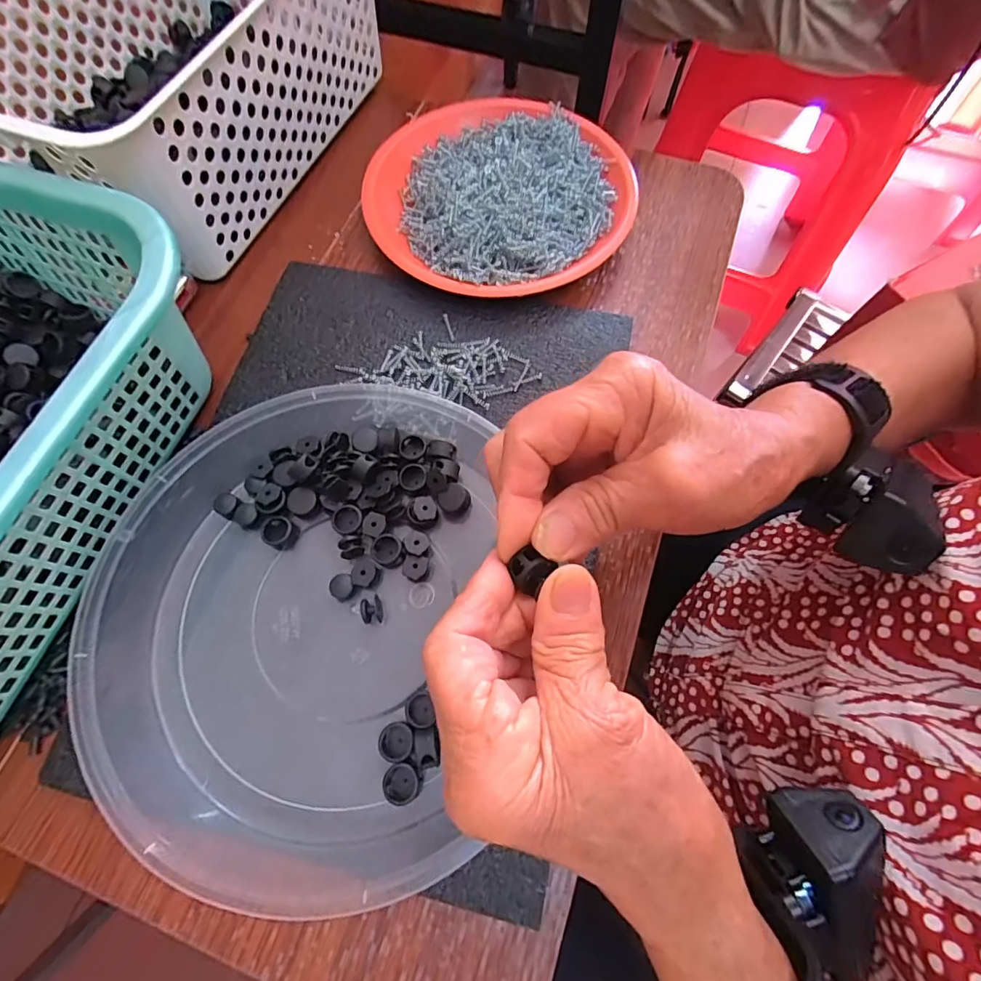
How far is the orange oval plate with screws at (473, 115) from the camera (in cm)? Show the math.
Edge pixels: (361, 198), (639, 198)
Actual size ≈ 20.2 cm
Apparent size = 639 − 361 = 278 px
Focal length ≈ 480 px
Distance = focal length × actual size / apparent size = 480 × 20.2 / 278 = 34.9 cm
